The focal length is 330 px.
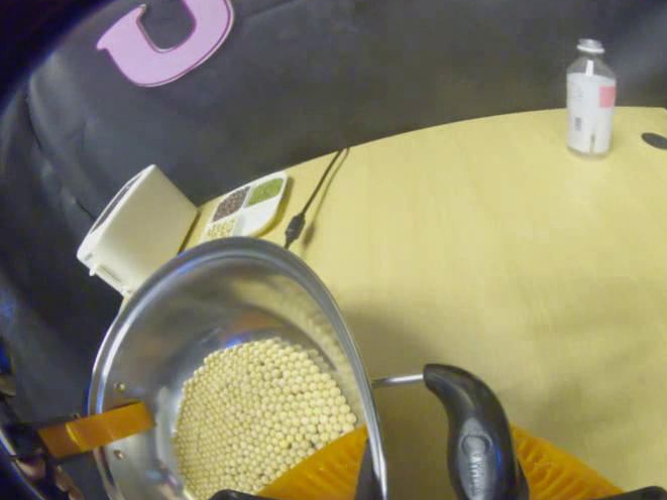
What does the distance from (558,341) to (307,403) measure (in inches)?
7.78

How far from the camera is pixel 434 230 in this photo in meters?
0.341

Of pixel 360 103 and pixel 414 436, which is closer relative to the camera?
pixel 414 436

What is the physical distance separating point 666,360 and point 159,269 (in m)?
0.410

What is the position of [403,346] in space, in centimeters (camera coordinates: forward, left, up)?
(26.2, -5.8, -9.4)

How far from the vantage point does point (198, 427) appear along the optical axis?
0.212 m

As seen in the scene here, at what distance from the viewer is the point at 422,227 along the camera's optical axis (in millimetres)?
351

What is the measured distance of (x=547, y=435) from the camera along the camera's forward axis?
0.153 m

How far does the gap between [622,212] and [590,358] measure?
0.201 metres

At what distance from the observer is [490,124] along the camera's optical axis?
17.89 inches

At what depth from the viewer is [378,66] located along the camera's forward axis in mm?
426

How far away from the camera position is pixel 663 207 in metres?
0.219

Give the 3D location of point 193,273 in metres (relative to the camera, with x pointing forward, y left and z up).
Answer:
(0.216, 0.102, -0.015)

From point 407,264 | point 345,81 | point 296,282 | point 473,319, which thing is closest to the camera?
point 296,282

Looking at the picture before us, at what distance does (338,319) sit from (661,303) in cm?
27.6

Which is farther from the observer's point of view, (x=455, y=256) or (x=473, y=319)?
(x=455, y=256)

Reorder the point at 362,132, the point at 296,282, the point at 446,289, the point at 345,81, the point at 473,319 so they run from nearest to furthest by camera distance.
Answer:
the point at 296,282, the point at 473,319, the point at 446,289, the point at 345,81, the point at 362,132

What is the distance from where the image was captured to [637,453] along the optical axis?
4.09 inches

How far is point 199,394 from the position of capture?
0.232 metres

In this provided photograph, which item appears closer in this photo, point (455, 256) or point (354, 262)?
point (455, 256)

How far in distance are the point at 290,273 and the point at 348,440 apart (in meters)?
0.091

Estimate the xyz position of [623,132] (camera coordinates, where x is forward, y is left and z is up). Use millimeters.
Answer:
(325, -419, 240)

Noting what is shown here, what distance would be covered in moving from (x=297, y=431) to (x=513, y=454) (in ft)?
0.452
